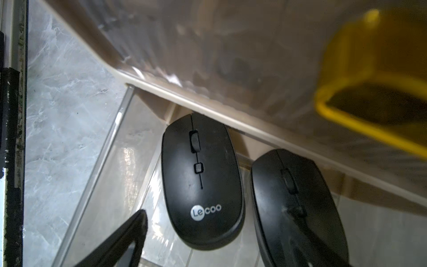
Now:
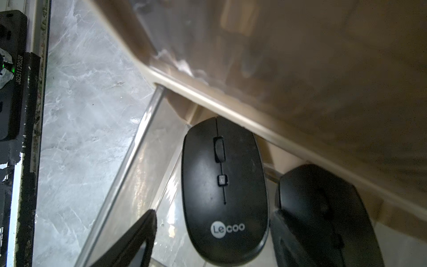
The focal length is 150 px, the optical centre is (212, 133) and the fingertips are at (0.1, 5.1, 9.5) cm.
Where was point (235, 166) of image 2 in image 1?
[209, 154]
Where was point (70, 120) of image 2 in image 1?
[55, 130]
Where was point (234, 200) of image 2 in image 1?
[210, 184]
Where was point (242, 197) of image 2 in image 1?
[217, 181]
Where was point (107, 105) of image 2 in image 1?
[92, 112]
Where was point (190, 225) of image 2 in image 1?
[172, 212]
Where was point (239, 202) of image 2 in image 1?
[214, 185]
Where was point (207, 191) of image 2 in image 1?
[186, 179]
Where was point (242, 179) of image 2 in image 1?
[217, 164]
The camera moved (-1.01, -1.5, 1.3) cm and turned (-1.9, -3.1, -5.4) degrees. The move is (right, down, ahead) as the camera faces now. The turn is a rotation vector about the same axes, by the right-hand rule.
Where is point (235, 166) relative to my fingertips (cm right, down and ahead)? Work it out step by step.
In image 1: (209, 154)
Lens distortion: small, but non-square pixels can throw off triangulation
Depth ≈ 9.8 cm
Right of the camera ≈ 1.5 cm
Down from the camera ≈ 2.0 cm
From the fingertips = (right, down, depth) − fingertips = (1.5, 2.0, 9.8) − (0.1, 5.1, 9.5) = (1.4, -3.1, 0.3) cm
Is that point where the fingertips would close? no
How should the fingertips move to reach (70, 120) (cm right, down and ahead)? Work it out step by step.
In image 1: (55, 130)
Lens distortion: small
Corrected for the turn = (55, 130) rotated by (1.9, 3.1, 5.4) degrees = (72, 112)
Parallax in y = 112 − 120 = -8 px, too small to triangulate
Depth ≈ 22.3 cm
Right of the camera ≈ -21.2 cm
Down from the camera ≈ -1.7 cm
From the fingertips = (right, down, depth) − fingertips = (-21.2, -1.7, 22.3) − (0.1, 5.1, 9.5) = (-21.3, -6.8, 12.8) cm
Is that point where the fingertips would close? no
